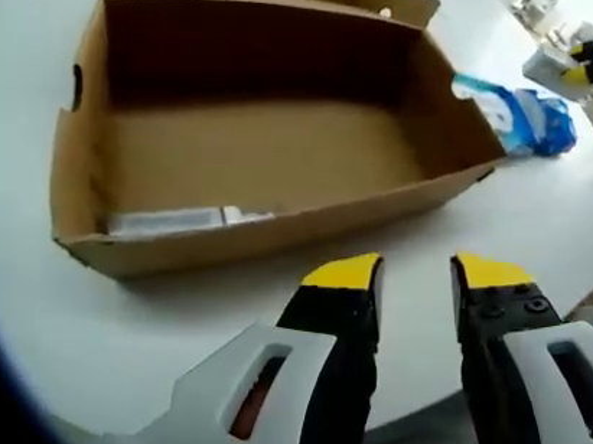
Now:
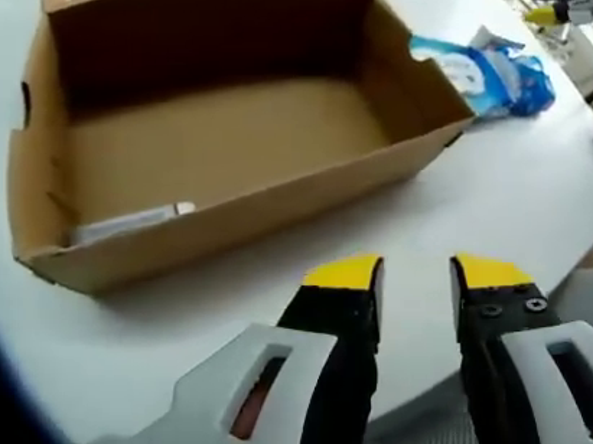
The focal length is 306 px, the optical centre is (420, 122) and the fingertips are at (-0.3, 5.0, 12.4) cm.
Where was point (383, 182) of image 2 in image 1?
[412, 210]
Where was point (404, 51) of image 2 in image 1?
[447, 88]
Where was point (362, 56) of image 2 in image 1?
[404, 89]
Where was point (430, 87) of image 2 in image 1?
[469, 126]
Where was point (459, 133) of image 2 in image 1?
[490, 170]
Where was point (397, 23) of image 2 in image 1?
[442, 61]
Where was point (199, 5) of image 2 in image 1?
[257, 20]
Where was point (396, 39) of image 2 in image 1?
[440, 76]
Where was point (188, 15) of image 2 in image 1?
[244, 28]
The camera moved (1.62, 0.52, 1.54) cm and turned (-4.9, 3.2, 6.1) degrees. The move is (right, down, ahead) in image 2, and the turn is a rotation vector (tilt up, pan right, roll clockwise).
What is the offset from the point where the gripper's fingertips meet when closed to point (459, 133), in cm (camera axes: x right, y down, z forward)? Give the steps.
Match in image 1: (490, 170)
Lens distortion: too large to triangulate
Estimated depth ≈ 23.4 cm
Right of the camera = (x − centre x) × depth / focal length = (459 − 420) × 23.4 / 306 = 3.0 cm
Down from the camera = (y − centre y) × depth / focal length = (133 − 122) × 23.4 / 306 = 0.8 cm
From the fingertips = (right, down, depth) − fingertips = (3.0, 0.8, 23.4) − (-0.3, 5.0, 12.4) = (3.3, -4.2, 11.0) cm
Between the fingers? no
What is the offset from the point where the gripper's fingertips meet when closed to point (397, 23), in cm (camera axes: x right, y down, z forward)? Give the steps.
Match in image 1: (442, 61)
Lens distortion: small
Corrected for the turn = (442, 61) rotated by (4.9, -3.2, -6.1) degrees = (417, 32)
Parallax in x = 417 − 397 = 20 px
Pixels from centre = 417 − 420 = -3 px
Depth = (focal length × move right − pixels from centre × move ahead) / parallax = (306 × 1.62 − (-3) × 1.54) / 20 = (495.72 − (-4.62)) / 20 = 500.34 / 20 = 25.0 cm
Right of the camera ≈ -2.0 cm
Down from the camera ≈ -8.4 cm
From the fingertips = (right, down, depth) − fingertips = (-2.0, -8.4, 25.0) − (-0.3, 5.0, 12.4) = (-1.7, -13.4, 12.6) cm
Between the fingers? no
